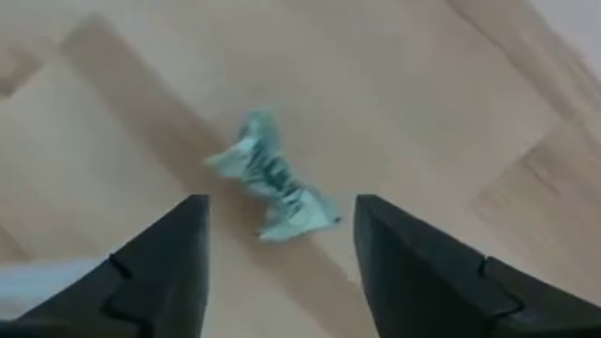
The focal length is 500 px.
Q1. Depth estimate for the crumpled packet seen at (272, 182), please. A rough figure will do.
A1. It's about 15 cm away.

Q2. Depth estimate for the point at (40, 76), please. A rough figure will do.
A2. It's about 15 cm away.

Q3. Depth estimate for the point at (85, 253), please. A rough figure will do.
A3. It's about 16 cm away.

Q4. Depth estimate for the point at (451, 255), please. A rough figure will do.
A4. It's about 8 cm away.

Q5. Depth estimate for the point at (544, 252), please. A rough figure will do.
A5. It's about 17 cm away.

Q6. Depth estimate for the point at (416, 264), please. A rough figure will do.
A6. It's about 8 cm away.

